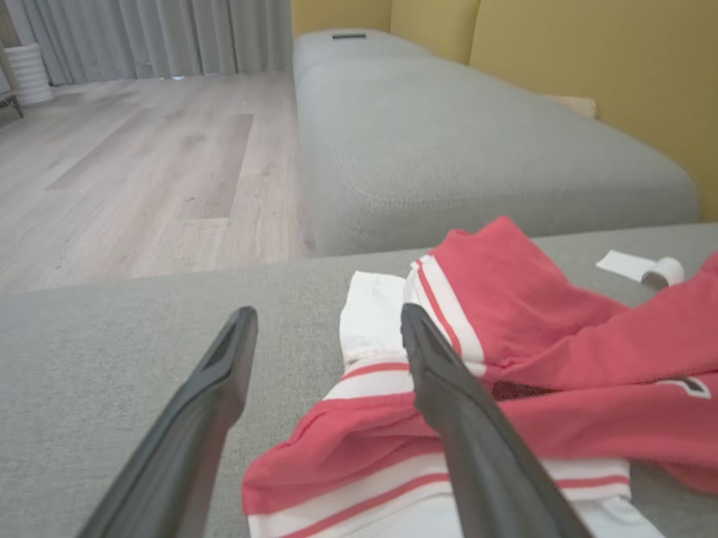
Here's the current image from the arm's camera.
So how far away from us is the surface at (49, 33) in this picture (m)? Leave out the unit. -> 2.66
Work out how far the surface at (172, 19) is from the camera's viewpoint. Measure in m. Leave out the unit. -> 2.80
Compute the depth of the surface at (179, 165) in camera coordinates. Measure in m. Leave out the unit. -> 1.43
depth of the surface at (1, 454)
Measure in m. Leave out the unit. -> 0.16
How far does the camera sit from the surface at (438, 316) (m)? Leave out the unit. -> 0.18
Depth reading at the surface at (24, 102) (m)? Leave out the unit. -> 2.24
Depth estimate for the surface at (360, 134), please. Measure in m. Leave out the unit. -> 0.64
